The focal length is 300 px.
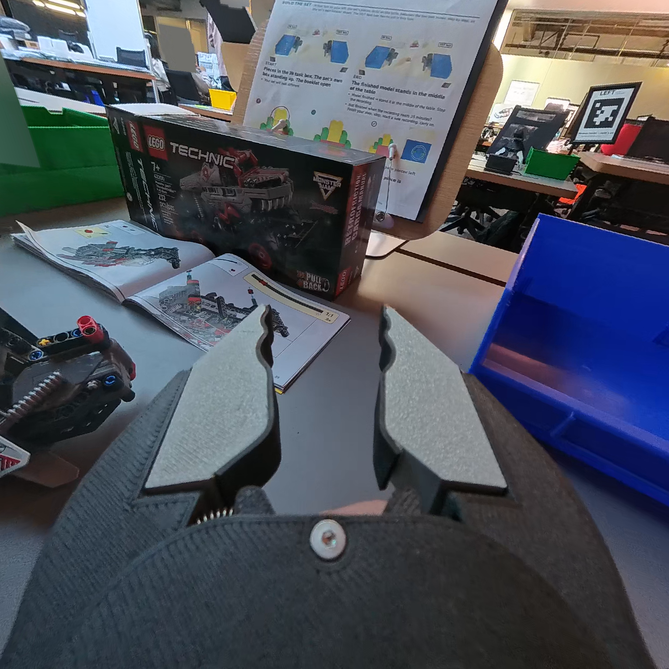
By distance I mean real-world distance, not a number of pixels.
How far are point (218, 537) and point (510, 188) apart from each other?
5.967 ft

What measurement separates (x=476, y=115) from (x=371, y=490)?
42.1 centimetres

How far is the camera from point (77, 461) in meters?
0.169

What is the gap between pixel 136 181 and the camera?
385mm

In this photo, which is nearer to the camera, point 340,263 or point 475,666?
point 475,666

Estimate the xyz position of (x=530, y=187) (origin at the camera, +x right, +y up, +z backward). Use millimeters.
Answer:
(856, 649, -1328)

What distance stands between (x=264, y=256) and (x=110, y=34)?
14.784 ft

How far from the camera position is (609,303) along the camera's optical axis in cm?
38.0

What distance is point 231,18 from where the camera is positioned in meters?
1.576

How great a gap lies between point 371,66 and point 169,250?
0.344m

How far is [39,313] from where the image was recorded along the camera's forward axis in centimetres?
25.9

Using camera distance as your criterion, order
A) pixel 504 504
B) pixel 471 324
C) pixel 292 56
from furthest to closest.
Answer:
pixel 292 56 > pixel 471 324 > pixel 504 504

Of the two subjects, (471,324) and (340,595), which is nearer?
(340,595)

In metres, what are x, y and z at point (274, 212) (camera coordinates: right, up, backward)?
(-0.065, 0.130, -0.313)

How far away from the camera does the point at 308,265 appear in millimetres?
329

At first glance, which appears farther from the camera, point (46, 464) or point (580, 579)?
point (46, 464)

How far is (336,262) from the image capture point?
12.31 inches

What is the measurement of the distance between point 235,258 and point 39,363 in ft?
0.736

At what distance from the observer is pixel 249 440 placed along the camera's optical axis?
0.070 m

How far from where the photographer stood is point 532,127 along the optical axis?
2267 mm

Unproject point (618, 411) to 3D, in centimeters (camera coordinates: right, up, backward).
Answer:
(25.1, -6.8, -26.9)

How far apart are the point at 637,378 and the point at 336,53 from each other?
0.518 meters

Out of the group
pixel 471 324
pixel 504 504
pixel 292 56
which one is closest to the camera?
pixel 504 504
